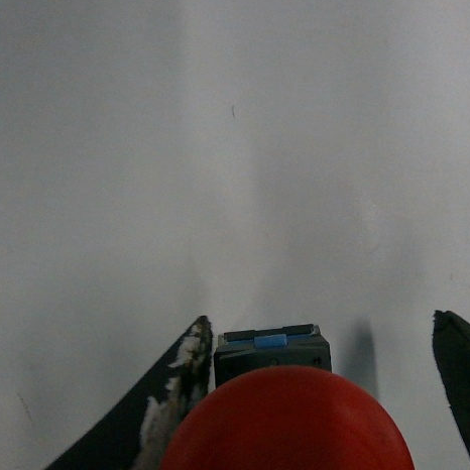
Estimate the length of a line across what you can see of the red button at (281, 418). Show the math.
Real size ≈ 3.3 cm
Endpoints: (187, 418), (390, 418)
Size in the image = 390 - 187 = 203 px
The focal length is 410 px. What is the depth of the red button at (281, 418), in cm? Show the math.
Distance = focal length × real size / size in the image = 410 × 3.3 / 203 = 6.7 cm
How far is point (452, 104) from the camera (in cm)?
13.6
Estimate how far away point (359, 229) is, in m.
0.127
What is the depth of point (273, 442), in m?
0.062
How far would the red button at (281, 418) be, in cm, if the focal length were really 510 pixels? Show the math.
Distance = focal length × real size / size in the image = 510 × 3.3 / 203 = 8.3 cm
